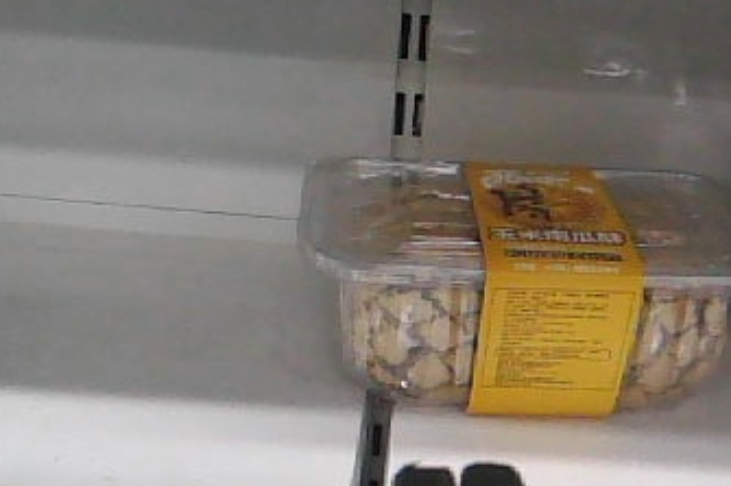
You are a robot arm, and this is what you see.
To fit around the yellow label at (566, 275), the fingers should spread 7cm.
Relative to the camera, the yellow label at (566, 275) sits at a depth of 49cm.
